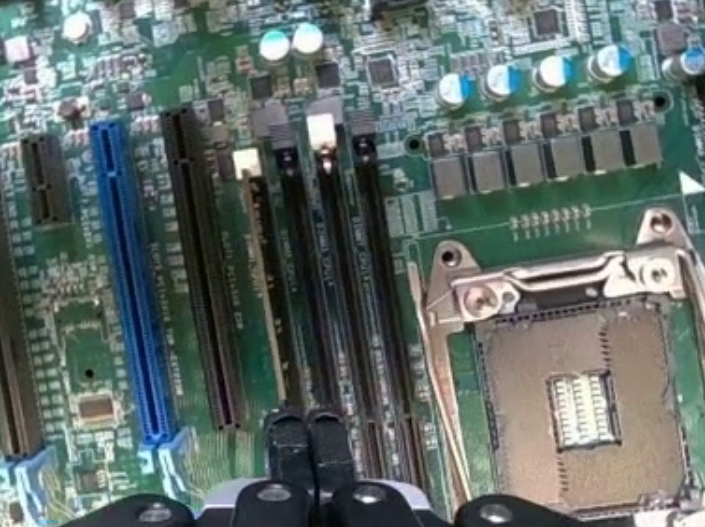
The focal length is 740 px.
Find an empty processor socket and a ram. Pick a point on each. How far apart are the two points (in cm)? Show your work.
Empty processor socket: pixel (588, 397), depth ≈ 19.8 cm
Ram: pixel (264, 288), depth ≈ 20.5 cm
Gap in the image plane ≈ 9.2 cm
Depth gap = 20.5 - 19.8 = 0.7 cm
Distance = √(gap in the image plane² + depth gap²) = √(9.2² + 0.7²) = 9.2 cm
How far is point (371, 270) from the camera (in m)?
0.201
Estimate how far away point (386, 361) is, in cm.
20.1
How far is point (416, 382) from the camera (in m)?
0.204
